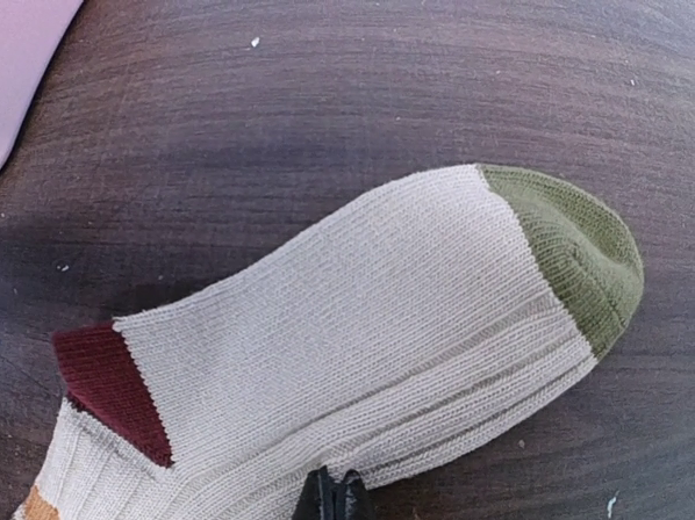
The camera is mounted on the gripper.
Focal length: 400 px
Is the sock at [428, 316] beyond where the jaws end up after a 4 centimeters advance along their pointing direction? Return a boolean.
false
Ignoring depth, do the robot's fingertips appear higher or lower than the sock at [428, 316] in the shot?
lower
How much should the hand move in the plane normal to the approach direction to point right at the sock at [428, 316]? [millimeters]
right by 23 millimeters, then up by 40 millimeters
